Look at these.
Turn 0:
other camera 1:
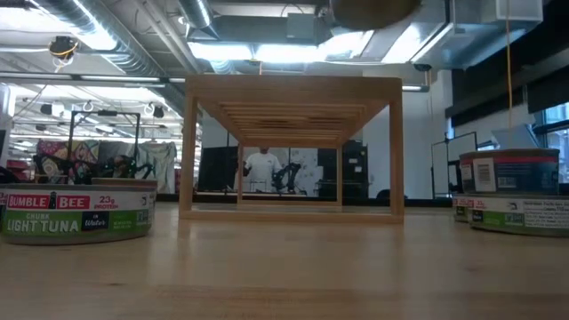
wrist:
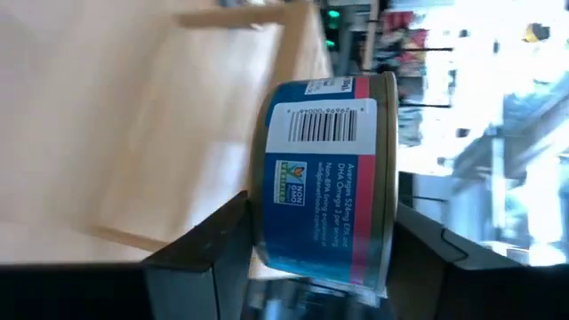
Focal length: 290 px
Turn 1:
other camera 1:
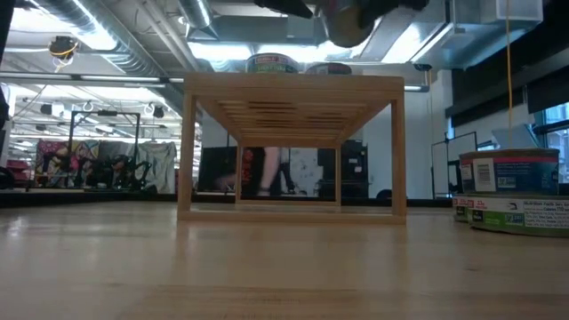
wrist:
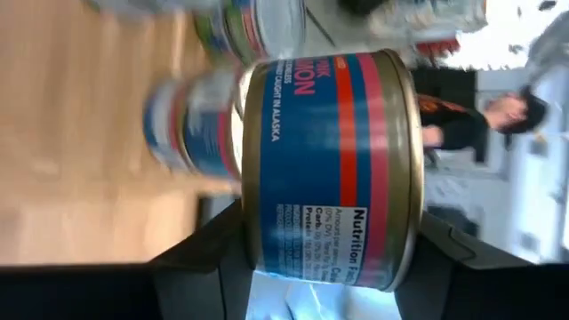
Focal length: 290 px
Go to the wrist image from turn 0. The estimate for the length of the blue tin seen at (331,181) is 0.067 metres.
